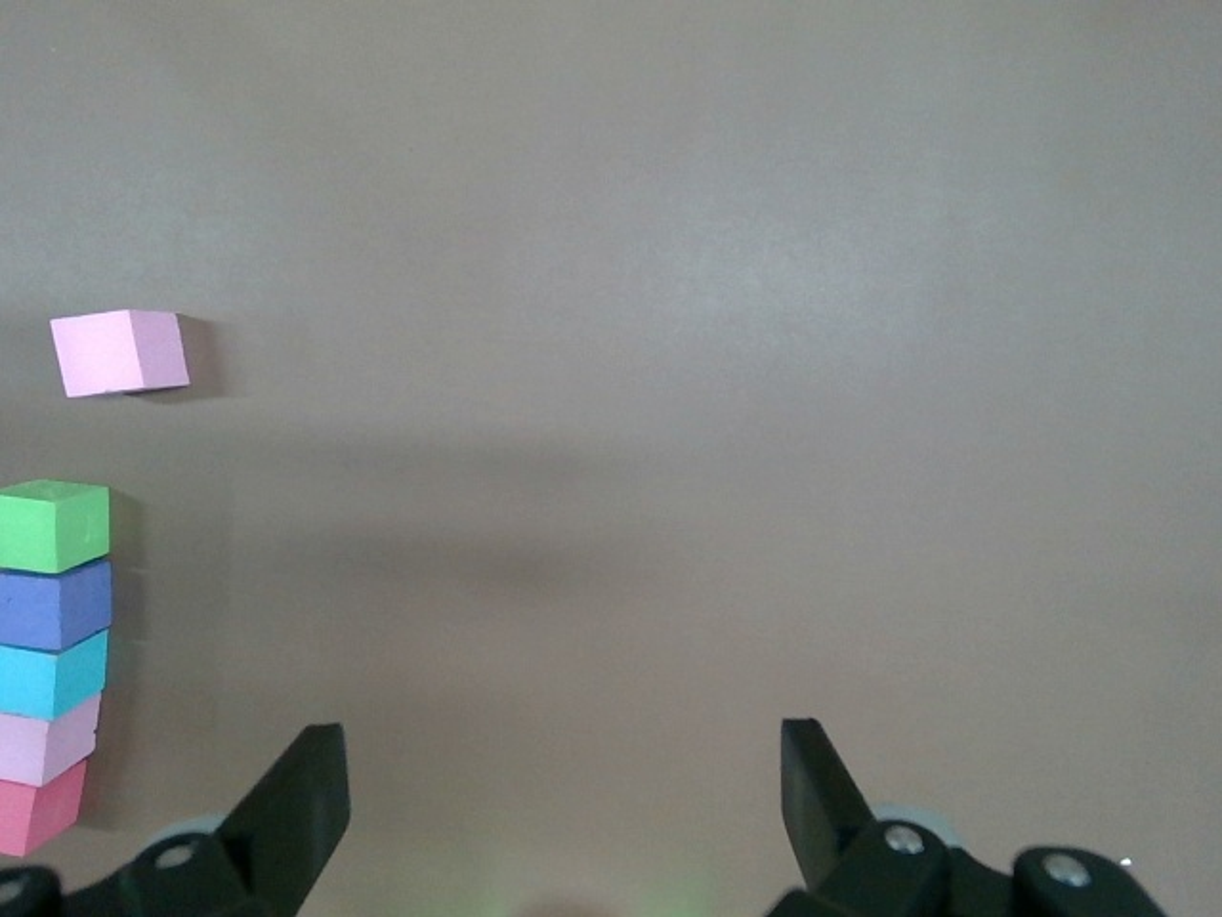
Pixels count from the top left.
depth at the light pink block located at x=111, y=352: 55.3 centimeters
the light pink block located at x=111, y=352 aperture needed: 5.8 centimeters
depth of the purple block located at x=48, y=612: 59.0 centimeters
